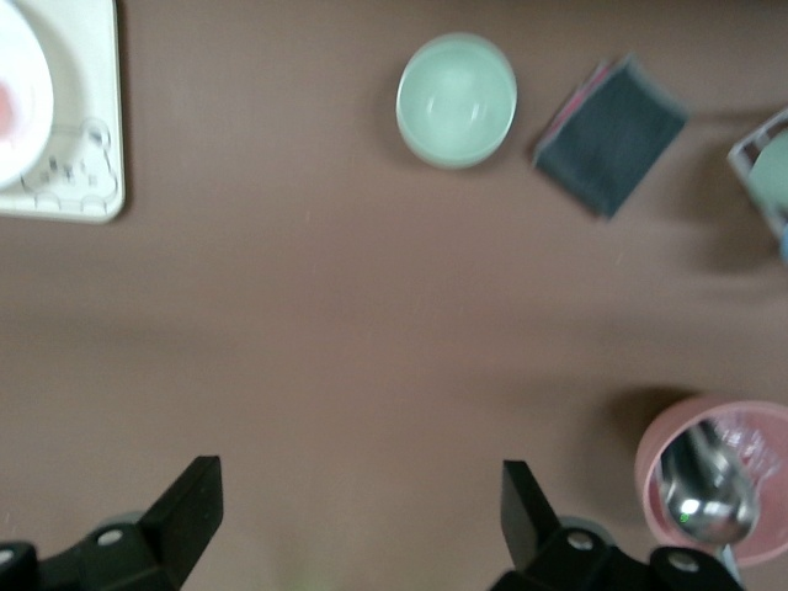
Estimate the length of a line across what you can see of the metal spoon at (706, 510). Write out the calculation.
Real size: about 9.7 cm
Edge pixels: (681, 531), (747, 476)
Apparent size = sqrt((747 - 681)^2 + (531 - 476)^2) = 86 px
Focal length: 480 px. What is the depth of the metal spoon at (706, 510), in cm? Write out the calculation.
Depth = focal length * real size / apparent size = 480 * 9.7 / 86 = 54.1 cm
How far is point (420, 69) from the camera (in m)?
0.493
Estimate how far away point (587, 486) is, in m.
0.617
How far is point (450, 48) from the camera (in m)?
0.489
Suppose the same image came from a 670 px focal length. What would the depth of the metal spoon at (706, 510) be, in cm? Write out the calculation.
Depth = focal length * real size / apparent size = 670 * 9.7 / 86 = 75.6 cm
